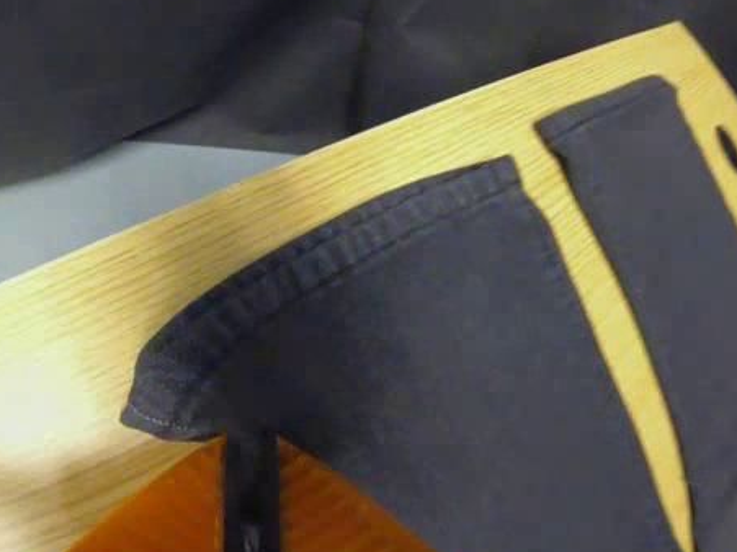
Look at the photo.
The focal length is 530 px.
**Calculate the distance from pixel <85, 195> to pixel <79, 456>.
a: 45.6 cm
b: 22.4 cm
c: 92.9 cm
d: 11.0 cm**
c

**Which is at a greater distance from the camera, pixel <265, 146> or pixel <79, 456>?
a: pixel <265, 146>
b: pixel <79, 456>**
a

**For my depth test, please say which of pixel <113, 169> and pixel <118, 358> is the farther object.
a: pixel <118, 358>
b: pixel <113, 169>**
b

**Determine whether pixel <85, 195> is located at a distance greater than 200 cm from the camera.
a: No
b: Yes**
a

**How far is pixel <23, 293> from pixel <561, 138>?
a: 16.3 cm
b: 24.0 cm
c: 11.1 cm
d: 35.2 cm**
b

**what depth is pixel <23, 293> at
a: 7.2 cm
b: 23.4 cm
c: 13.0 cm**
c

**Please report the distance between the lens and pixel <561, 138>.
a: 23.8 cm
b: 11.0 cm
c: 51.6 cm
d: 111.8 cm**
a

